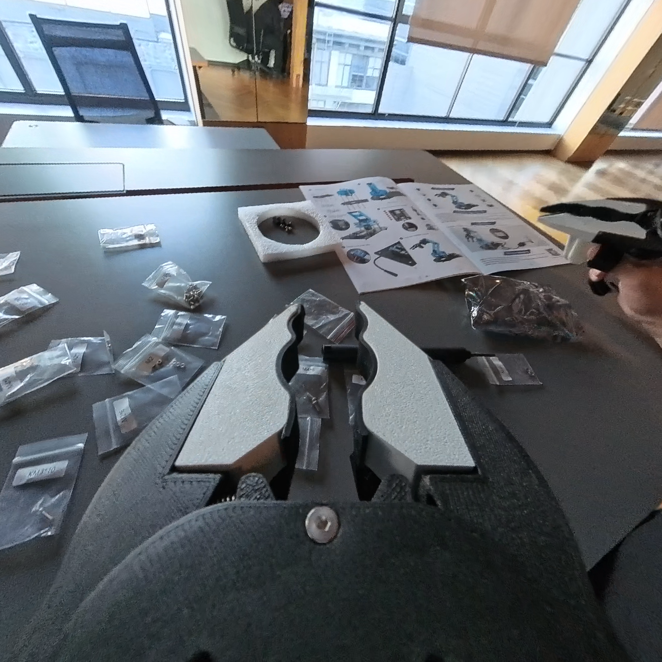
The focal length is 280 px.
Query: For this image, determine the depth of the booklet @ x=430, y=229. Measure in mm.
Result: 450 mm
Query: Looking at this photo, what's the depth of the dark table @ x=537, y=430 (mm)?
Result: 263 mm
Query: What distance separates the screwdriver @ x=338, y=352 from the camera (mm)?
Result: 271 mm
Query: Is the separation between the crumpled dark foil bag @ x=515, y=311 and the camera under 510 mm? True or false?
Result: true
